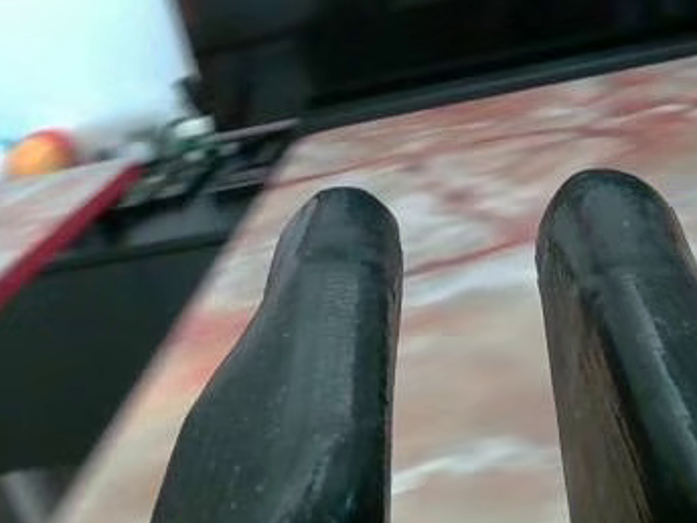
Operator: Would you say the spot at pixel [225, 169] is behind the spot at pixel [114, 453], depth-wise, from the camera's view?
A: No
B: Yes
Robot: B
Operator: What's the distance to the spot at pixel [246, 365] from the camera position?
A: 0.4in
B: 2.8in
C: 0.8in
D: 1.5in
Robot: B
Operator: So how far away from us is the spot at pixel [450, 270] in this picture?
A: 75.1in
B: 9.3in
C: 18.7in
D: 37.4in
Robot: C
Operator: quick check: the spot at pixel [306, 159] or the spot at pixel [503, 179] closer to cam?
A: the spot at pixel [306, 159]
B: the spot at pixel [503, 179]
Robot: B
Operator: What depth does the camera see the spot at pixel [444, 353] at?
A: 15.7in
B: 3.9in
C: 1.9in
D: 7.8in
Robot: A
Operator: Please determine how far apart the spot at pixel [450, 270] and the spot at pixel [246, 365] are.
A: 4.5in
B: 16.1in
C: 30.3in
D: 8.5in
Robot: B
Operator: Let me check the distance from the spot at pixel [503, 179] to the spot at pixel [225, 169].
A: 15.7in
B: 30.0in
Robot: B
